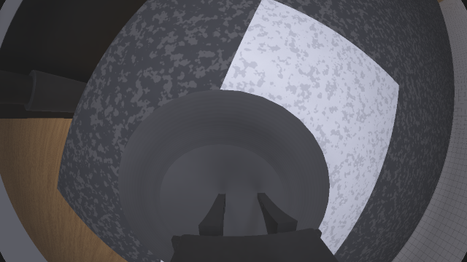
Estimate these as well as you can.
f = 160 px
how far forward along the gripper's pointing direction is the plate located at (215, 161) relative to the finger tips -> Approximately 7mm.
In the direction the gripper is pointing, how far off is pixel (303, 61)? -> Approximately 12mm.
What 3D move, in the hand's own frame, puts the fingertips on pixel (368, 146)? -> Right 178mm, up 45mm, forward 12mm.
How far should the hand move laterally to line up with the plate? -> Left 27mm.
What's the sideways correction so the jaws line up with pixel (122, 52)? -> Left 151mm.
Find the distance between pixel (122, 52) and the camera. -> Approximately 161mm.
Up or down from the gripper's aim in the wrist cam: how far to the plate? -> Up 36mm.
